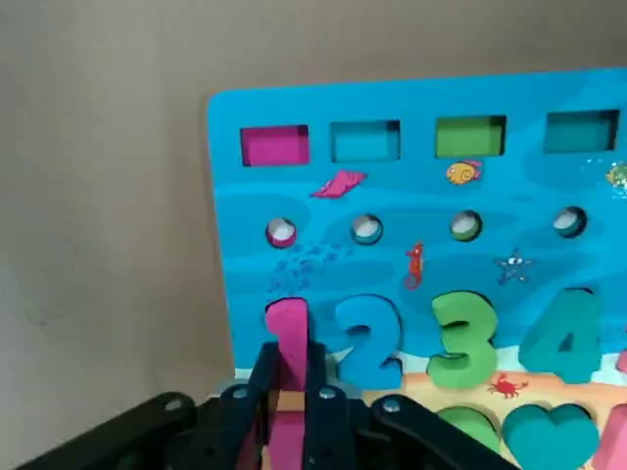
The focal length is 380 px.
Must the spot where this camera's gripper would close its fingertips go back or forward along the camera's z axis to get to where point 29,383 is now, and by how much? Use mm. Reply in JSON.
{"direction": "forward", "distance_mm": 20}

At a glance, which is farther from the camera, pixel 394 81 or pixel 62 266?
pixel 62 266

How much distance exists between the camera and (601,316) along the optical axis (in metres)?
0.153

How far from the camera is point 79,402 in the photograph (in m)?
0.178

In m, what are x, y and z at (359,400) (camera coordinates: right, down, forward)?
(0.013, 0.049, 0.115)

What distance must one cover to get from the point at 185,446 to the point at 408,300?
3.93 inches

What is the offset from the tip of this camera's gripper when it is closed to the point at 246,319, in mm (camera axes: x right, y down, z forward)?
(-20, -18, 2)

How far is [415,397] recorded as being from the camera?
16.4cm

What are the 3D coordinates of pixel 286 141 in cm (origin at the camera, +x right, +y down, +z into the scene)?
(-1.1, -3.7, 14.4)

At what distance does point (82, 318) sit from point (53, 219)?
0.147 ft

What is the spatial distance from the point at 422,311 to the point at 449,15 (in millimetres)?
111

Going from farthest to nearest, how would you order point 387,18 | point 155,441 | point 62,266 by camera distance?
point 62,266
point 387,18
point 155,441

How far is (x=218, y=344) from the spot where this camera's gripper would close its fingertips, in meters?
0.037

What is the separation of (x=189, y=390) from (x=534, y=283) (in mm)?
156

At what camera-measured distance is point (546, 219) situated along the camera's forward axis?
14.5cm

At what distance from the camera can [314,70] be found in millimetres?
139

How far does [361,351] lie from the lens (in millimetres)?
155

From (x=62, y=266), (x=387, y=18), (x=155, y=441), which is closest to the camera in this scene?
(x=155, y=441)

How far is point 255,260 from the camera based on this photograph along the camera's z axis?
0.500 feet

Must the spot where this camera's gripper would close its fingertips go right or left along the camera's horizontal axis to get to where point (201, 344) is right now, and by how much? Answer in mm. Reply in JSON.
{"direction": "left", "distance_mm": 42}

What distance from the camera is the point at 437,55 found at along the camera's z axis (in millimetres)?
137

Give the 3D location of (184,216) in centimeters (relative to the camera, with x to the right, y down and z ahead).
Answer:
(-5.3, -1.0, 15.5)

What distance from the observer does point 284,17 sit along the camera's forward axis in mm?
136

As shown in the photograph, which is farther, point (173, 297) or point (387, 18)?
point (173, 297)

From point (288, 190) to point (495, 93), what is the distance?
0.083m

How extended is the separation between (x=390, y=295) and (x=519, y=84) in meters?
0.091
